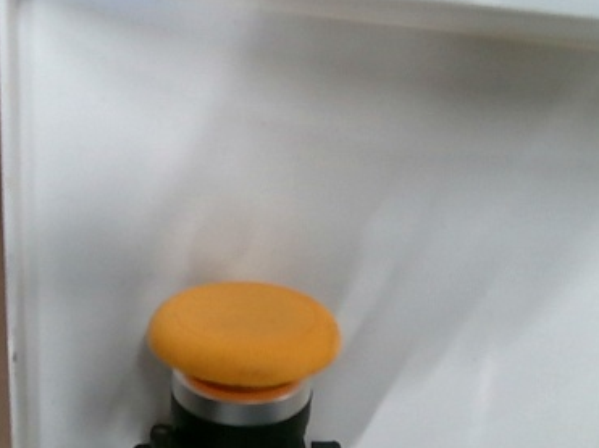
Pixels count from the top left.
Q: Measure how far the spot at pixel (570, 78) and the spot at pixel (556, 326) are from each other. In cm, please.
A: 6.2 cm
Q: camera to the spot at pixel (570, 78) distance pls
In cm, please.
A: 13.7 cm
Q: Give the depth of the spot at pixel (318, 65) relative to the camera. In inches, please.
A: 5.0 in
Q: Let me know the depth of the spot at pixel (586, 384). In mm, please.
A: 170 mm
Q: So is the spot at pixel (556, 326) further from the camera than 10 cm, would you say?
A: yes
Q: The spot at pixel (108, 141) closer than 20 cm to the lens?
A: yes
